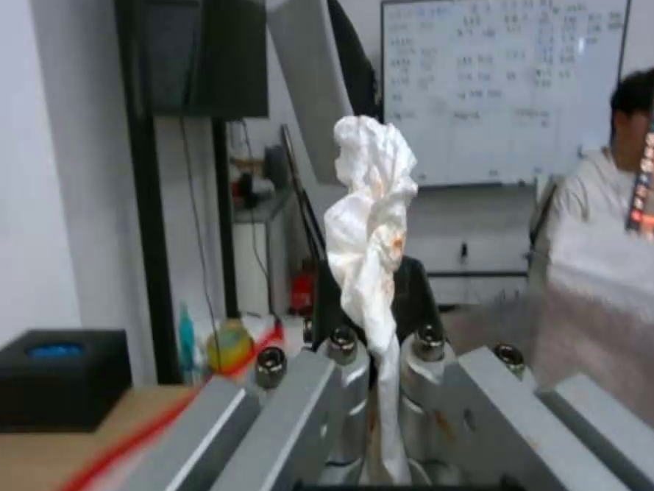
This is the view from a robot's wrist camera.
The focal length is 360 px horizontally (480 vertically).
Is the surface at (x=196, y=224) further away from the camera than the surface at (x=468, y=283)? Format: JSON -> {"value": false}
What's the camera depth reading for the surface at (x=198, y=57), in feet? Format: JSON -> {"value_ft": 3.1}
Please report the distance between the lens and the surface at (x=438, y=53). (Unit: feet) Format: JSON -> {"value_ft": 8.3}
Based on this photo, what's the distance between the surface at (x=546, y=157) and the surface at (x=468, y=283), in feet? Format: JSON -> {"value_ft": 3.0}
